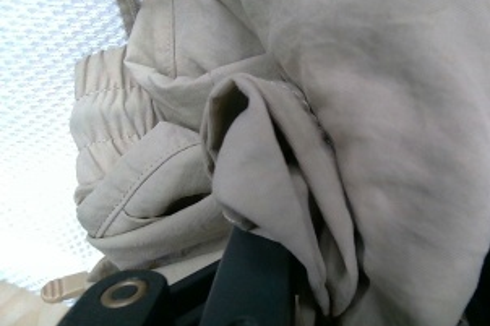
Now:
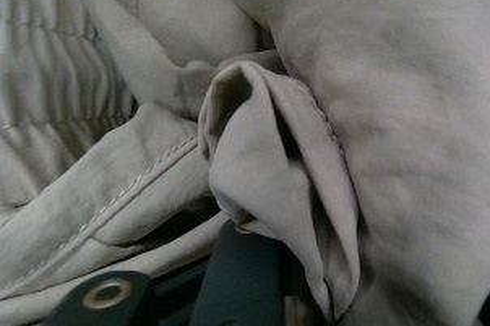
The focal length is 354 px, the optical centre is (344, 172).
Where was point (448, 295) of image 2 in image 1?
moved
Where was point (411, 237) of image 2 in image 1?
moved
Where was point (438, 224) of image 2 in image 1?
moved
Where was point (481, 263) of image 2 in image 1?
moved
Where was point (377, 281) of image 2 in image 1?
on the gripper
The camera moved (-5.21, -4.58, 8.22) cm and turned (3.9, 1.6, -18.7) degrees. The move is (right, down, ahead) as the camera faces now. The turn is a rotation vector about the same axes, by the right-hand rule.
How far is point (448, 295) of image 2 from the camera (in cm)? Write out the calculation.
In image 1: it moved, so can't triangulate
Depth by eye ~ 6.0 cm
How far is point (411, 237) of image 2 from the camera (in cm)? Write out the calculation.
In image 1: it moved, so can't triangulate
Depth by eye ~ 6.1 cm
